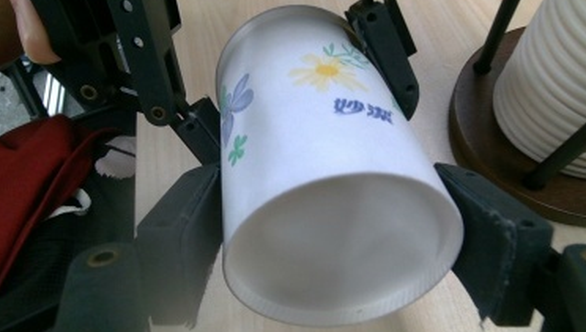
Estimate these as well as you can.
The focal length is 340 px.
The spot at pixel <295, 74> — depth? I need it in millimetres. Looks like 78 mm.
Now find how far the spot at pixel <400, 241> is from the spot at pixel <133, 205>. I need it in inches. About 10.3 in apart.
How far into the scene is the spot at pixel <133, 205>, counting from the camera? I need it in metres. It's roughly 0.279 m from the lens.
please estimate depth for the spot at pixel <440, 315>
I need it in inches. It's about 5.6 in away.
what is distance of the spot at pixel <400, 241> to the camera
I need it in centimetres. Depth: 6.8 cm.
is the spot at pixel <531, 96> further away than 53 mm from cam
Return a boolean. true
